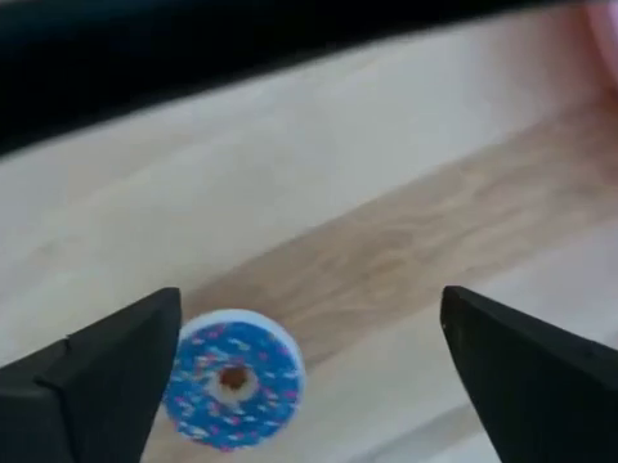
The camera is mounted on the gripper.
farther from camera (the spot at (x=372, y=439) vs the spot at (x=341, y=100)):
the spot at (x=372, y=439)
camera depth of the spot at (x=323, y=193):
15.1 centimeters
the spot at (x=385, y=126) rearward offset from the spot at (x=545, y=364):
7.6 centimeters
depth of the spot at (x=240, y=327):
13.7 centimeters
line length the spot at (x=372, y=439) to the spot at (x=341, y=100):
13.3 centimeters
the spot at (x=126, y=221) depth estimate:
14.3 centimeters
true distance the spot at (x=240, y=327) to the spot at (x=126, y=221):
5.5 centimeters
true distance the spot at (x=323, y=193) to the spot at (x=385, y=126):
3.2 centimeters
